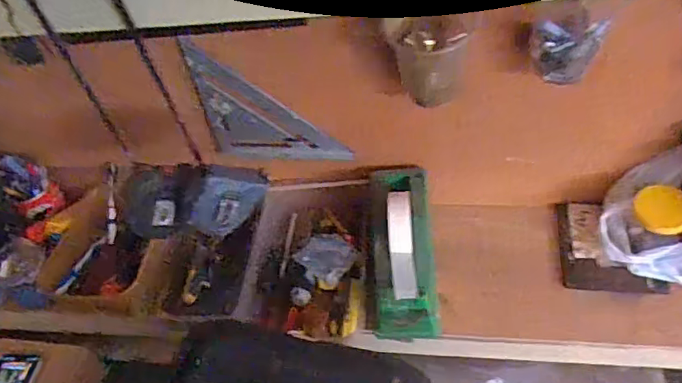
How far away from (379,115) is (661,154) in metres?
0.340

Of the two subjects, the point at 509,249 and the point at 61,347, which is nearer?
the point at 509,249

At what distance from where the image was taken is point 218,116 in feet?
2.338

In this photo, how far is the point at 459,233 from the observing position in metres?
0.717

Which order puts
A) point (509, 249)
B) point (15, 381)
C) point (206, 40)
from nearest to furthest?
point (206, 40)
point (509, 249)
point (15, 381)

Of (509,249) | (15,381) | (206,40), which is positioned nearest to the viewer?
(206,40)

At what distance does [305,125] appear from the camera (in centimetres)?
69.7

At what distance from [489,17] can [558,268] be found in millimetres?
321

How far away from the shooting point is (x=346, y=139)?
2.309ft

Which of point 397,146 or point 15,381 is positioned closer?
point 397,146

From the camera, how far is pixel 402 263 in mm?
629

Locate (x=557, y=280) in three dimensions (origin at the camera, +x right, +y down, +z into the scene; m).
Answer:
(0.273, 0.113, 0.688)

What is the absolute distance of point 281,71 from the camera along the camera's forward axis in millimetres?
666

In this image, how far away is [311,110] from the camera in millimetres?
688

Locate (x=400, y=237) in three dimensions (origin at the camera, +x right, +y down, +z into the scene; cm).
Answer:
(7.0, 5.4, 63.9)

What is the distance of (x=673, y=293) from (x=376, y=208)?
1.173ft

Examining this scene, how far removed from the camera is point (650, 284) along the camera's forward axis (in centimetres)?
64.6

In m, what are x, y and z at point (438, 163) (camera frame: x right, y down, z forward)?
(0.126, -0.036, 0.706)

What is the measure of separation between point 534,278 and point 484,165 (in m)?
0.159

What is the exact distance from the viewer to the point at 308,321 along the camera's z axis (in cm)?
67.0

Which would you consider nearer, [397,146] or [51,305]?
[397,146]

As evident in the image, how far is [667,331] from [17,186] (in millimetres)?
894
